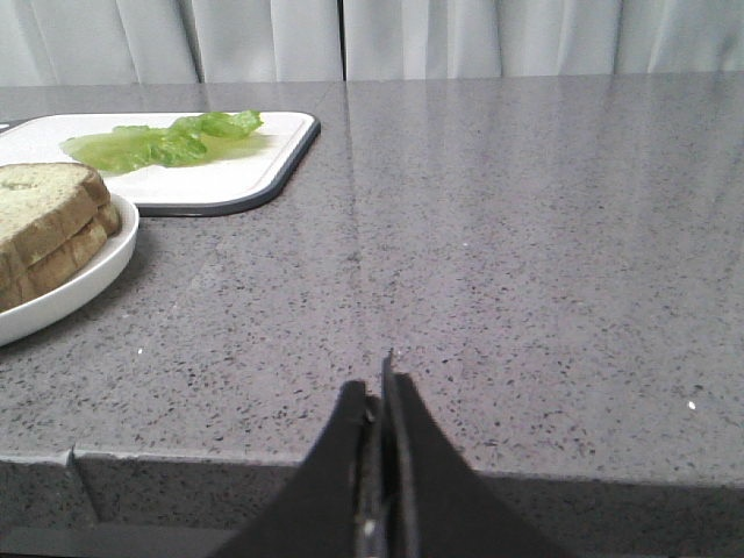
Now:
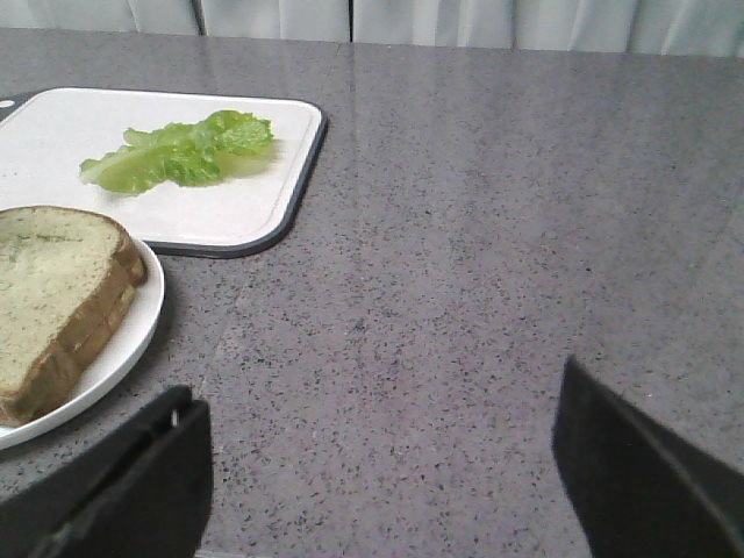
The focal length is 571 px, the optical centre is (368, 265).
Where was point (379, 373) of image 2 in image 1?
[374, 292]
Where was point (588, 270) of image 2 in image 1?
[601, 208]
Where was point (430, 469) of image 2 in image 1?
[437, 364]
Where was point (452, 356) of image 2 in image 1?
[457, 275]
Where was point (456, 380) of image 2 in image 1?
[462, 293]
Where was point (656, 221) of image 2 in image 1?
[667, 172]
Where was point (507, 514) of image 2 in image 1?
[533, 399]
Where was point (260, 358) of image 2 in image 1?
[240, 286]
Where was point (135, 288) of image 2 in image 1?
[108, 236]
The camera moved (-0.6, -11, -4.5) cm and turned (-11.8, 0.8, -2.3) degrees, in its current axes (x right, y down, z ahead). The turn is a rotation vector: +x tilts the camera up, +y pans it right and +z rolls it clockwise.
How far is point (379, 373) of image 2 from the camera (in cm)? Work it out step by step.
Match in image 1: (374, 292)
Lens distortion: small
Without the rotation = (374, 292) rotated by (11.8, -0.8, 2.3) degrees = (367, 174)
Parallax in y = 174 - 373 = -199 px
Pixels from centre = 174 - 265 = -91 px
Depth = (focal length * move down - pixels from centre * move ahead) / parallax = (571 * (-11) - (-91) * (-4.5)) / (-199) = (-6281 - 409.5) / (-199) = -6690.5 / (-199) = 33.6 cm
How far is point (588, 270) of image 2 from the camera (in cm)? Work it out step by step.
Match in image 1: (601, 208)
Lens distortion: small
Without the rotation = (601, 208) rotated by (11.8, -0.8, 2.3) degrees = (606, 96)
Parallax in y = 96 - 270 = -174 px
Pixels from centre = 96 - 265 = -169 px
Depth = (focal length * move down - pixels from centre * move ahead) / parallax = (571 * (-11) - (-169) * (-4.5)) / (-174) = (-6281 - 760.5) / (-174) = -7041.5 / (-174) = 40.5 cm
